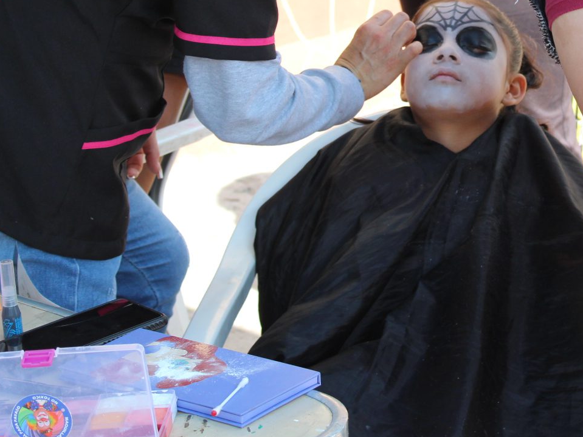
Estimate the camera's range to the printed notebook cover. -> 138 centimetres
